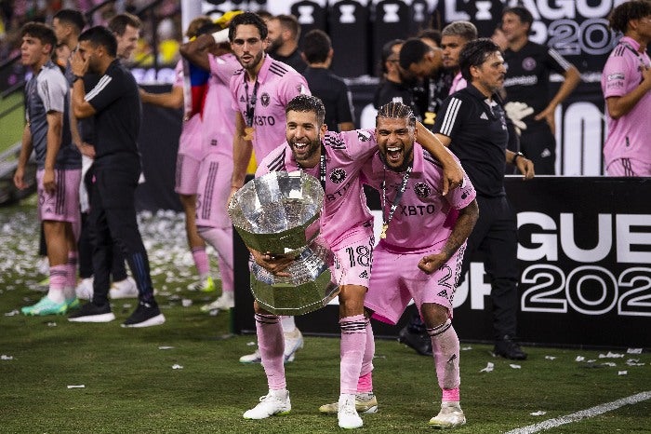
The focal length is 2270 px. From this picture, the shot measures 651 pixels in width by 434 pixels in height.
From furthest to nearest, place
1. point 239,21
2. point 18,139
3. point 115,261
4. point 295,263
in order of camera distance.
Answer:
point 18,139, point 115,261, point 239,21, point 295,263

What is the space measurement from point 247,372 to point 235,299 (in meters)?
2.32

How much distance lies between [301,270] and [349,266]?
35.6 inches

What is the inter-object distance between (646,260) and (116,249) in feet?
22.5

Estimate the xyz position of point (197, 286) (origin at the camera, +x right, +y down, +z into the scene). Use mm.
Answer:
(-1177, 638, 20920)

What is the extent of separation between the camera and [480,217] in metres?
14.5

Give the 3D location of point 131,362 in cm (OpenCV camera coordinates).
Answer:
(-126, 95, 1479)

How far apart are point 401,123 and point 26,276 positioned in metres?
12.4

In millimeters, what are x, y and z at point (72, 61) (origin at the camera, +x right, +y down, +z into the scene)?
(-1946, -1196, 17448)

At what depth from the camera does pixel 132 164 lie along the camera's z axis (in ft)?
57.1

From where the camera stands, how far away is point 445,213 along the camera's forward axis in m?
11.7

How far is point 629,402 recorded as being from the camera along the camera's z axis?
40.4 feet

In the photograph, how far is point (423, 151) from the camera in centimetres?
1136

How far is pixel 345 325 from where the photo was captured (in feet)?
37.3

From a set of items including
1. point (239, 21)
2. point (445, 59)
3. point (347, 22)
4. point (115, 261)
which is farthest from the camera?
point (347, 22)

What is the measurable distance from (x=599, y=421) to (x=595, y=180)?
377 cm

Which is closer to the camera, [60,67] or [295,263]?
[295,263]

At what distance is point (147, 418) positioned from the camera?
1173 cm

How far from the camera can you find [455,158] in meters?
11.4

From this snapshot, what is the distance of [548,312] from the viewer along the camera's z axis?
15.4m

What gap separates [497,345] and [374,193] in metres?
1.52

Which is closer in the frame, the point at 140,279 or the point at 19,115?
the point at 140,279
